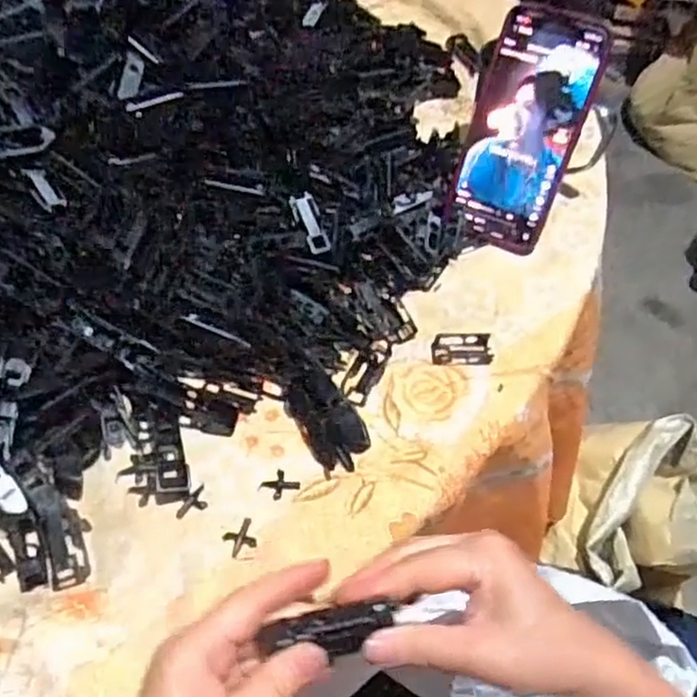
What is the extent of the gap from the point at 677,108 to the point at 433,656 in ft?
4.659

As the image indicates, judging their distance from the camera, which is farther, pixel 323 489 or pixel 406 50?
pixel 406 50

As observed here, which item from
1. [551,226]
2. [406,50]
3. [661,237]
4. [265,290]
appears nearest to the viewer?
[265,290]

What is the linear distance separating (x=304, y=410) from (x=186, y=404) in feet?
0.244

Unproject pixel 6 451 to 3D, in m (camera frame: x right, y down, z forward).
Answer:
(-0.190, 0.057, 0.382)

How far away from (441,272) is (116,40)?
27.7 cm

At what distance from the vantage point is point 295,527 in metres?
0.382

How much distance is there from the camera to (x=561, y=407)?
2.000 ft

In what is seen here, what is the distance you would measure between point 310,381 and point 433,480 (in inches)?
3.78

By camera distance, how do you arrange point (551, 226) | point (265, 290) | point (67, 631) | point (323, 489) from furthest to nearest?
point (551, 226) → point (265, 290) → point (323, 489) → point (67, 631)

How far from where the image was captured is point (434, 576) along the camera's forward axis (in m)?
0.315

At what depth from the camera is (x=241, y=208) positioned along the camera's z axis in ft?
1.472

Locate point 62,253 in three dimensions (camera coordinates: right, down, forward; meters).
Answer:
(-0.179, -0.059, 0.435)

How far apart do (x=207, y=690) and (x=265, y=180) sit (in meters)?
0.308

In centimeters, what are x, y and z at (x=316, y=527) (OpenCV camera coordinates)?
(-1.8, 10.1, 38.2)

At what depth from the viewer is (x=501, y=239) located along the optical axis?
512 mm

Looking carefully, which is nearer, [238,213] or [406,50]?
[238,213]

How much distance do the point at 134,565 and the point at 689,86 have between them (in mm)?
1433

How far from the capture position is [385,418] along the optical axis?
426 millimetres

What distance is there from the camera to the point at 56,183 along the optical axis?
1.458 feet

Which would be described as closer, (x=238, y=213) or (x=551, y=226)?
(x=238, y=213)

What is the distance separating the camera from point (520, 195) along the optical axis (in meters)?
0.502

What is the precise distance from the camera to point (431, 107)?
24.36 inches
